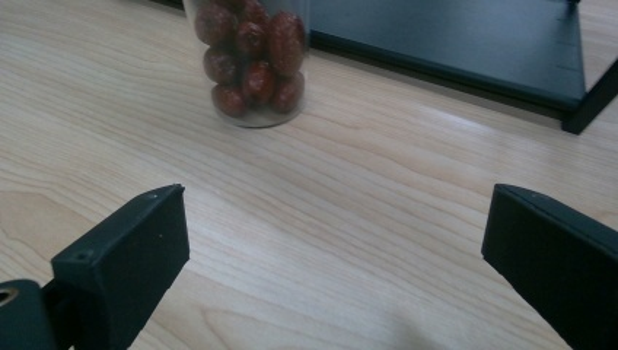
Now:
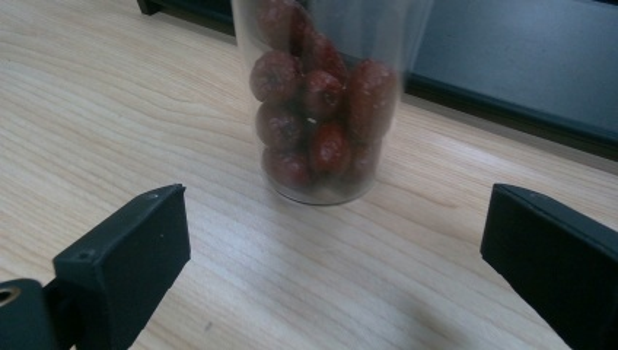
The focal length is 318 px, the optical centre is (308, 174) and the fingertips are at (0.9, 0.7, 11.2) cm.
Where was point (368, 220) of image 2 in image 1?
[292, 138]
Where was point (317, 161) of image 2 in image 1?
[247, 87]
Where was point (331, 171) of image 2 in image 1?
[257, 94]
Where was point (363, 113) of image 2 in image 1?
[278, 49]
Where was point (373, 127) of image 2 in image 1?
[287, 61]
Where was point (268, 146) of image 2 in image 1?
[214, 83]
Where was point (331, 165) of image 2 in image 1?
[257, 89]
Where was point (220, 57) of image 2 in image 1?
[184, 30]
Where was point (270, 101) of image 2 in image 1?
[209, 41]
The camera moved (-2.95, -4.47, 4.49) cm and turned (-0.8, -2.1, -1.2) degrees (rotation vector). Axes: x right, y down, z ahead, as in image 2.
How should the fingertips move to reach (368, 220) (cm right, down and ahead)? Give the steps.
In image 1: (292, 138)
Lens distortion: small
Without the rotation = (292, 138) rotated by (0.8, 2.1, 1.2) degrees = (304, 133)
Parallax in y = 133 - 220 = -87 px
Pixels from centre = 133 - 174 = -41 px
Depth = (focal length * move down - pixels from centre * move ahead) / parallax = (318 * (-4.47) - (-41) * 4.49) / (-87) = (-1421.46 - (-184.09)) / (-87) = -1237.37 / (-87) = 14.2 cm
Right of the camera = (x - centre x) * depth / focal length = (368 - 308) * 14.2 / 318 = 2.7 cm
Down from the camera = (y - centre y) * depth / focal length = (220 - 174) * 14.2 / 318 = 2.1 cm
From the fingertips = (right, down, depth) - fingertips = (2.7, 2.1, 14.2) - (0.9, 0.7, 11.2) = (1.8, 1.4, 3.0) cm
Would the fingertips close on that exact spot? no
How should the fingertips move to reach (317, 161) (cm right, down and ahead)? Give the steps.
In image 1: (247, 87)
Lens distortion: small
Without the rotation = (247, 87) rotated by (0.8, 2.1, 1.2) degrees = (261, 82)
Parallax in y = 82 - 161 = -79 px
Pixels from centre = 82 - 174 = -92 px
Depth = (focal length * move down - pixels from centre * move ahead) / parallax = (318 * (-4.47) - (-92) * 4.49) / (-79) = (-1421.46 - (-413.08)) / (-79) = -1008.38 / (-79) = 12.8 cm
Right of the camera = (x - centre x) * depth / focal length = (317 - 308) * 12.8 / 318 = 0.4 cm
Down from the camera = (y - centre y) * depth / focal length = (161 - 174) * 12.8 / 318 = -0.5 cm
From the fingertips = (right, down, depth) - fingertips = (0.4, -0.5, 12.8) - (0.9, 0.7, 11.2) = (-0.5, -1.2, 1.6) cm
Would the fingertips close on that exact spot? no
